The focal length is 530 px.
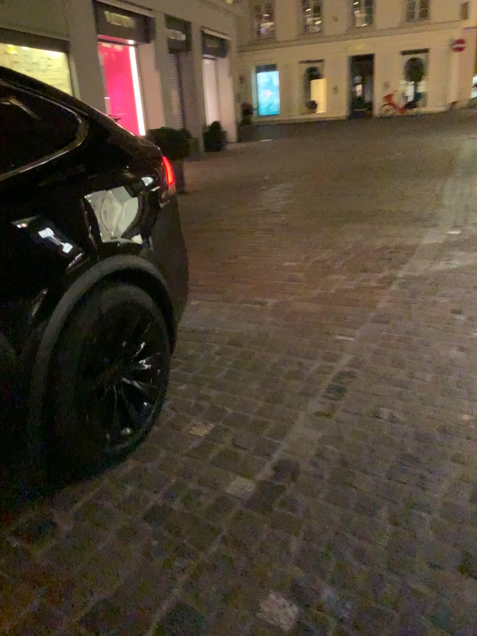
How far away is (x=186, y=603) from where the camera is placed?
60.5 inches

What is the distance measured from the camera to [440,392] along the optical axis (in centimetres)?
246

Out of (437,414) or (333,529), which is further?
(437,414)

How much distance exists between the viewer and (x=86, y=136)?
2.14 metres

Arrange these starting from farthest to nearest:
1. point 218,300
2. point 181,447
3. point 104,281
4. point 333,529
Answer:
point 218,300, point 181,447, point 104,281, point 333,529

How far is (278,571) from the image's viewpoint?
1.61 m

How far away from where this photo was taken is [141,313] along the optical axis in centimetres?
214

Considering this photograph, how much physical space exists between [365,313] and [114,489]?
2.00 meters

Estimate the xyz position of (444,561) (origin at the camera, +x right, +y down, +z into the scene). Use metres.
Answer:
(0.63, 0.76, 1.61)

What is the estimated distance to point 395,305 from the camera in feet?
11.4

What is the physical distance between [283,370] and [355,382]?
15.0 inches

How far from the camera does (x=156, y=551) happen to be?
172cm

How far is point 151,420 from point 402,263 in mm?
2724

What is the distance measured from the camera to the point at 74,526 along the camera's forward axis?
183 cm

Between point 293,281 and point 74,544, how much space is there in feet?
8.75

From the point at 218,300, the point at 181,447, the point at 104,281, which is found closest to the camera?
the point at 104,281

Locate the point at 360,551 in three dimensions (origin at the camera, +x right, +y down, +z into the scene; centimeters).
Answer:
(39, 75, 166)

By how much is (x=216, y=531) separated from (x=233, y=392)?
89 cm

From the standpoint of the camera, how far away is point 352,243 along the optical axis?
4.86 meters

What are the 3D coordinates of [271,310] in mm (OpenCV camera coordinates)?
(223, -3, 3531)

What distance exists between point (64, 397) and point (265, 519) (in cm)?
80

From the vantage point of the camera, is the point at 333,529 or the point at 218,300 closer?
the point at 333,529

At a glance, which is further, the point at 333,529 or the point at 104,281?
the point at 104,281
